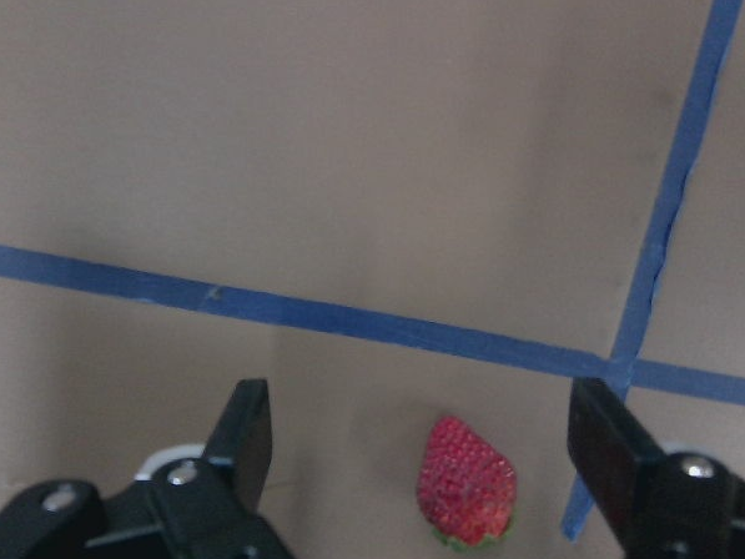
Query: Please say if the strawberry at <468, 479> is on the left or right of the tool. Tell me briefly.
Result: The side of the gripper that the strawberry at <468, 479> is on is the right.
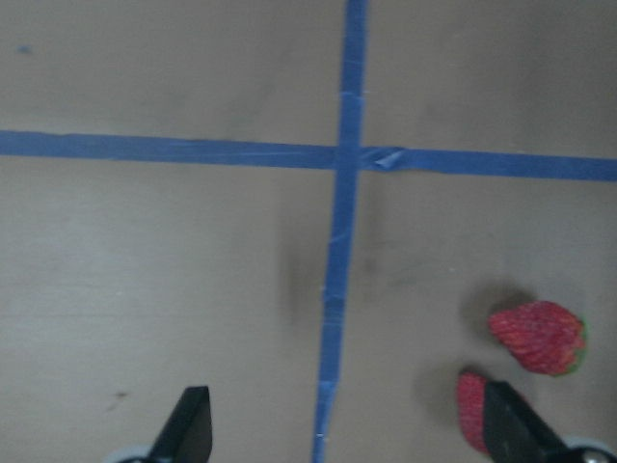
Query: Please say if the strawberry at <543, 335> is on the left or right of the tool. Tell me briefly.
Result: The side of the gripper that the strawberry at <543, 335> is on is the right.
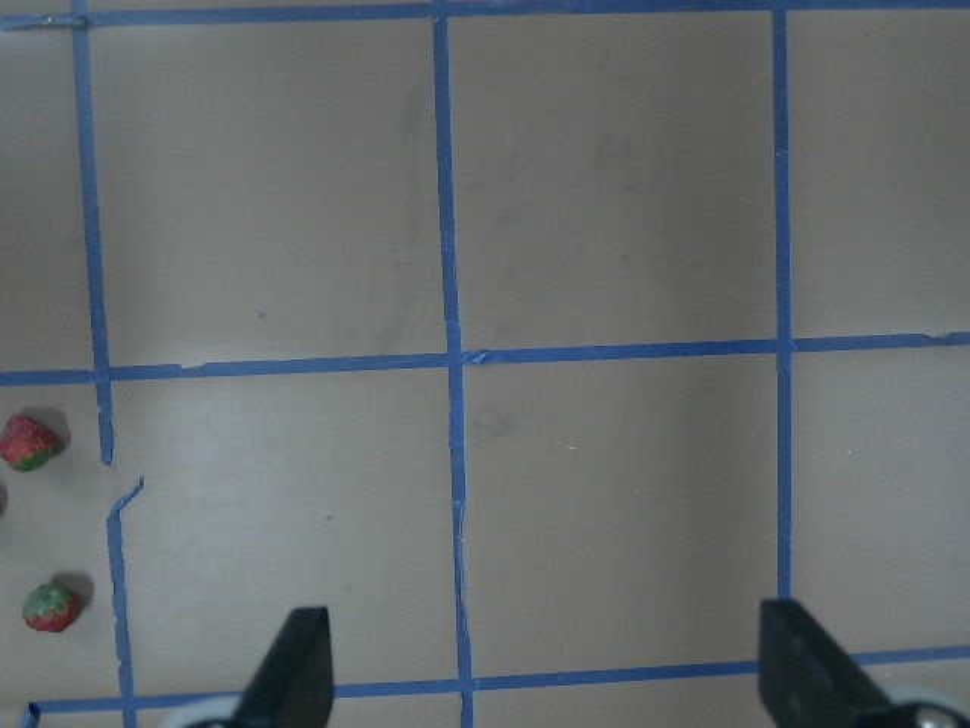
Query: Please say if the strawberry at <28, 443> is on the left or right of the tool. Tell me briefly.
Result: The side of the gripper that the strawberry at <28, 443> is on is the left.
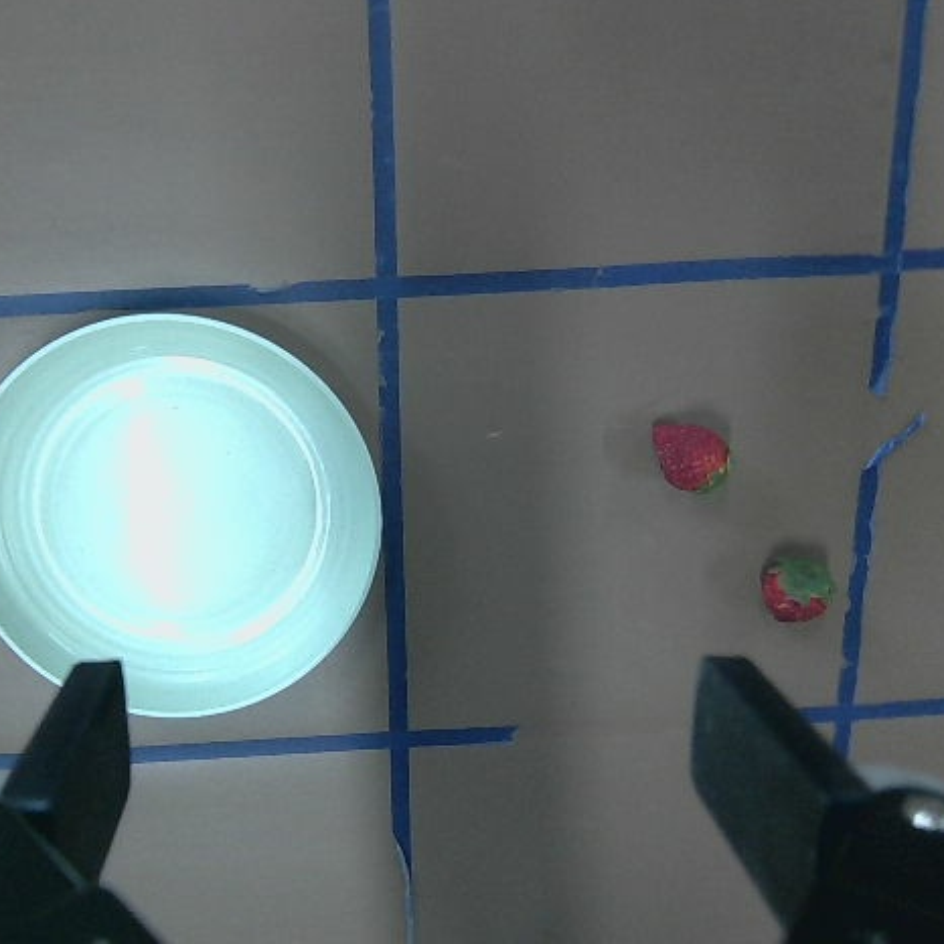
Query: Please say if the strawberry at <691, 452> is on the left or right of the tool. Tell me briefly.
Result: The side of the gripper that the strawberry at <691, 452> is on is the right.
